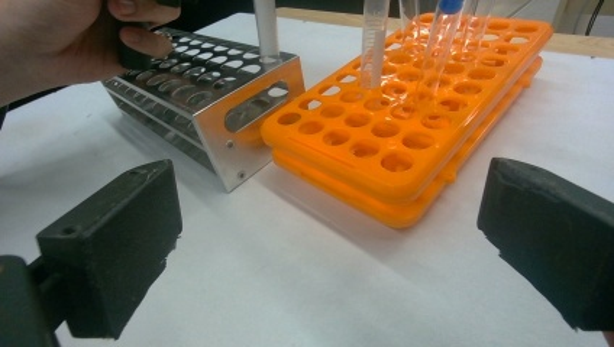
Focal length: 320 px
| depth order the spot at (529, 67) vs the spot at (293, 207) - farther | The spot at (529, 67) |
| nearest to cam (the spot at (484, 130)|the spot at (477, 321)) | The spot at (477, 321) |
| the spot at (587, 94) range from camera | 27 centimeters |
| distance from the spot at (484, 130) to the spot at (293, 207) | 15 centimeters |
